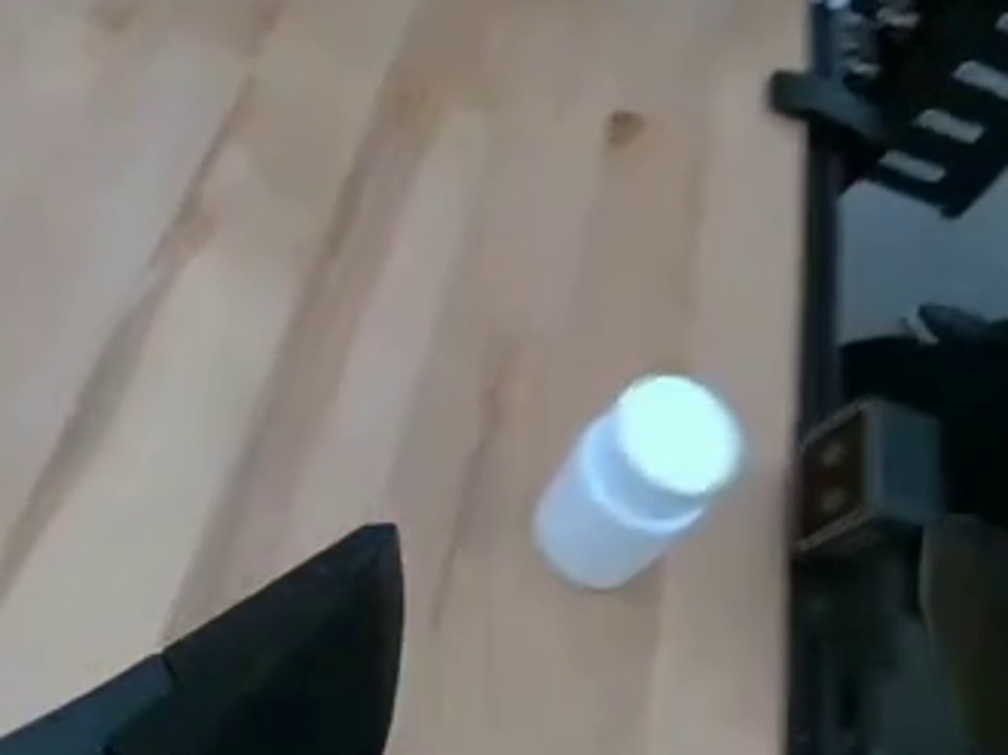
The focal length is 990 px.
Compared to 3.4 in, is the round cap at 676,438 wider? No.
